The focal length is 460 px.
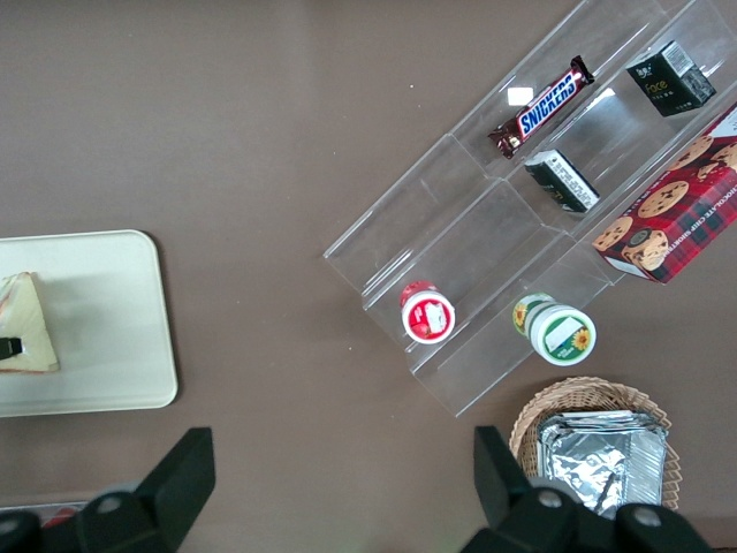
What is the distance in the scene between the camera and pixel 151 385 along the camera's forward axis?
65.7 centimetres

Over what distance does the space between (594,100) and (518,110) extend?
0.297 feet

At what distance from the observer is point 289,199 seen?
0.609 m

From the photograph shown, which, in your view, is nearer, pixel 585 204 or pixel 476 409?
pixel 585 204

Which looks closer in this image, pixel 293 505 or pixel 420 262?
pixel 420 262

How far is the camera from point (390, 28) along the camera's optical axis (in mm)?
569

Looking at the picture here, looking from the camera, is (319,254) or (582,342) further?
(319,254)

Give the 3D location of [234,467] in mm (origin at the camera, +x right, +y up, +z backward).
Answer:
(-207, -285, -674)

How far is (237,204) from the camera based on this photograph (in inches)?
24.04

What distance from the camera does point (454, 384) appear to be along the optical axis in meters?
0.630

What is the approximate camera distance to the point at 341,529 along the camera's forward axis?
686mm

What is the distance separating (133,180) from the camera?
607 mm

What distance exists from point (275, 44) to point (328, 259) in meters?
0.279

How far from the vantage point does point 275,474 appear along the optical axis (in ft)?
2.216

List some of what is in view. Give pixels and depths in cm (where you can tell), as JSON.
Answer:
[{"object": "sandwich", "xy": [24, 328]}, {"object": "tray", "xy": [114, 335], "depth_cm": 64.6}]

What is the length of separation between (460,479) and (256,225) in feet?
1.532

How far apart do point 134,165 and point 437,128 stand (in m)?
0.399

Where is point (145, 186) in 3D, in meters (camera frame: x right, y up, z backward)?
(-0.304, 0.115, -0.608)
